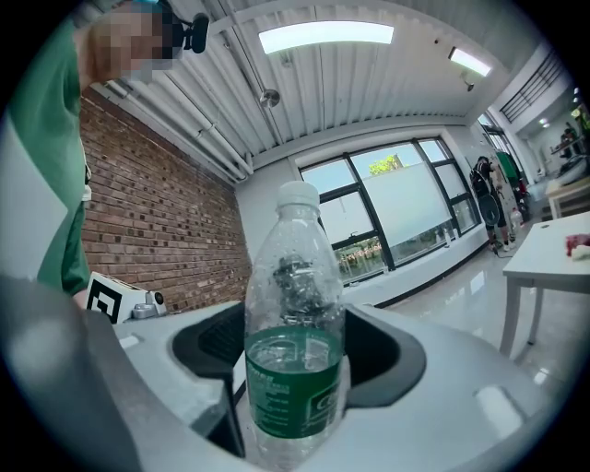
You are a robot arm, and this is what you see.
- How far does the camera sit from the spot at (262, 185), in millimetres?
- approx. 2127 mm
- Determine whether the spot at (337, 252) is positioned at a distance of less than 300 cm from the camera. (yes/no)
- yes
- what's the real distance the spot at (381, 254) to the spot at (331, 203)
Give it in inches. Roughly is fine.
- approx. 46 in
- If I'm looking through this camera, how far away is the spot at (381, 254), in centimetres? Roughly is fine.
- approx. 202 cm
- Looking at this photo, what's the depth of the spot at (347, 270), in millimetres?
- approx. 2091 mm
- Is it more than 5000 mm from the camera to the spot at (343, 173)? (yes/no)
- no
